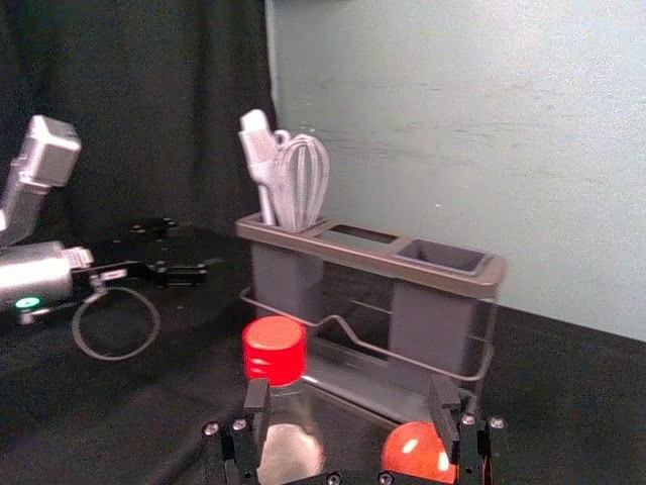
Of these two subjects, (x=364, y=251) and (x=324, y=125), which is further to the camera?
(x=324, y=125)

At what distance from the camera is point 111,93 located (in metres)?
0.779

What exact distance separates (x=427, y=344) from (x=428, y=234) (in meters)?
0.613

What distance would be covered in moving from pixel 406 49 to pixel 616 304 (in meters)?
0.640

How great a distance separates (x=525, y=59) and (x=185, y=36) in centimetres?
67.2

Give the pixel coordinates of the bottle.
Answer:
[275, 352]

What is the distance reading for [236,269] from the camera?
2.168 feet

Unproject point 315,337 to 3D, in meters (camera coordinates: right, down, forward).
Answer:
(-0.008, 0.108, 0.454)

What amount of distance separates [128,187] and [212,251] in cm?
27.8

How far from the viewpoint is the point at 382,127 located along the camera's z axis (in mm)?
872

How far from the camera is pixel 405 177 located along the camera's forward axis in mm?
883

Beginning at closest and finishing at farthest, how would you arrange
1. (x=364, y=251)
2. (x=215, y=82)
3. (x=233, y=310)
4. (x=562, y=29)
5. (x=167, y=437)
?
(x=364, y=251) → (x=167, y=437) → (x=233, y=310) → (x=562, y=29) → (x=215, y=82)

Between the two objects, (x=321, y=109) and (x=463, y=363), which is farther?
(x=321, y=109)

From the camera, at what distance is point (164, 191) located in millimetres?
909

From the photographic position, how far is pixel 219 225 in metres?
1.033

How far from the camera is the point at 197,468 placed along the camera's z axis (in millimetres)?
319

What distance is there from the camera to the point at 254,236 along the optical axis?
369 mm

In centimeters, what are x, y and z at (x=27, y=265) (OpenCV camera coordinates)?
(-25.9, 1.9, 34.6)
